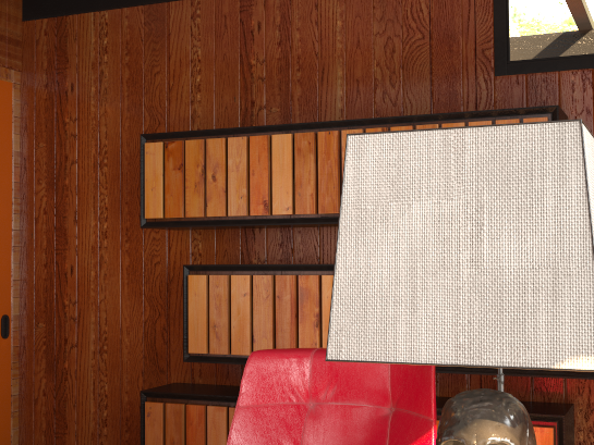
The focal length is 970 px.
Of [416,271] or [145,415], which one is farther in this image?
[145,415]

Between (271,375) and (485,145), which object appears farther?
(271,375)

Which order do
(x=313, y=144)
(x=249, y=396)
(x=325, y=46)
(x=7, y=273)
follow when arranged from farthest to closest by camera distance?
(x=7, y=273)
(x=325, y=46)
(x=313, y=144)
(x=249, y=396)

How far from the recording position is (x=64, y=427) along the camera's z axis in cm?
439

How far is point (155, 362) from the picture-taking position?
167 inches

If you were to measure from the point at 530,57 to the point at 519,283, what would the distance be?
9.16ft

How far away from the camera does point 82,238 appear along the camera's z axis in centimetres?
439

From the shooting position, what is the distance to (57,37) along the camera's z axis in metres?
4.49

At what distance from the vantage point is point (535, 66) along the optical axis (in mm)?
3698

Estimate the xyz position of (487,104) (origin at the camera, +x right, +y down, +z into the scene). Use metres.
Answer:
(0.73, -0.45, 3.75)

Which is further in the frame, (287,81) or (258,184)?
(287,81)

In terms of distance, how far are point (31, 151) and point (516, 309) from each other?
3.77 meters

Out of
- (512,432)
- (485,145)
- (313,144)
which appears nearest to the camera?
(485,145)

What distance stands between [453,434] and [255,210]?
257 centimetres

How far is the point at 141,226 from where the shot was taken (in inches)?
155

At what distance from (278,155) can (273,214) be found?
0.23m

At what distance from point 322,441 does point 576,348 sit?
1.81 meters

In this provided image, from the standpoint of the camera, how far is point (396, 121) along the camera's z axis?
3573 mm

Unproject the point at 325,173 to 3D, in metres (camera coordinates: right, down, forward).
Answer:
(0.10, -0.18, 3.64)

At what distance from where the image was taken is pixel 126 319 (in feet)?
14.1

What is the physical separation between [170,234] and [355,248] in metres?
3.13

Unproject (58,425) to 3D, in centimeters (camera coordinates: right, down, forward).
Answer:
(-110, 94, 441)

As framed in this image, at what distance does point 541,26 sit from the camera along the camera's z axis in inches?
146
